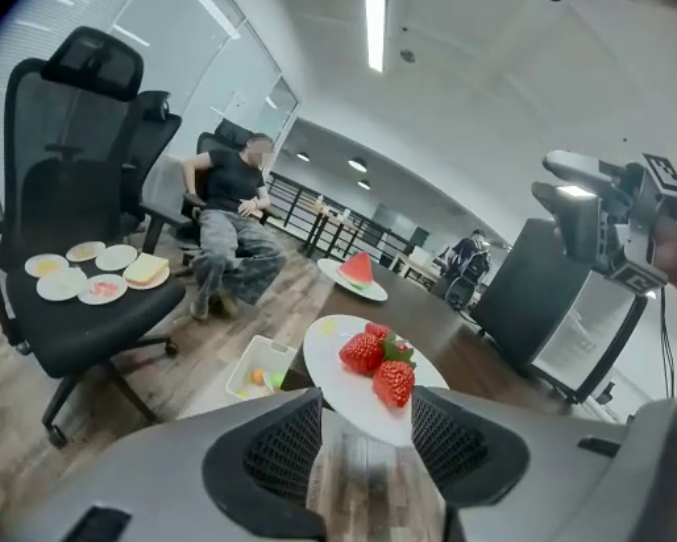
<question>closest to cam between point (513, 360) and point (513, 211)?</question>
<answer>Looks like point (513, 360).</answer>
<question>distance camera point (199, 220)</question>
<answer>That's 41.9in.</answer>
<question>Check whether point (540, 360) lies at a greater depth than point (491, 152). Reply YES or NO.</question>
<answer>NO</answer>
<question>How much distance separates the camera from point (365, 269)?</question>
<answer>Somewhere near 14.4in.</answer>
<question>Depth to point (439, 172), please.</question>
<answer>124.9in from the camera.</answer>
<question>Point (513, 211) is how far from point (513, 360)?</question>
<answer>Roughly 165.4in in a straight line.</answer>
